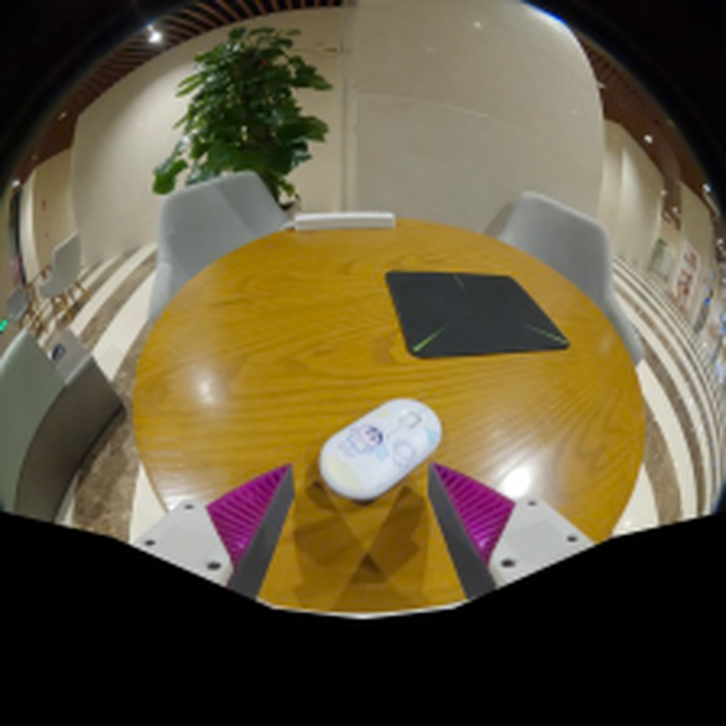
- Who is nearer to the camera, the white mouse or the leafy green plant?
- The white mouse.
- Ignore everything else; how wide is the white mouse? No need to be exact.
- The white mouse: about 5 centimeters.
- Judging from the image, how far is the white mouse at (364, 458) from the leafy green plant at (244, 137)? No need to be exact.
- Around 181 centimeters.
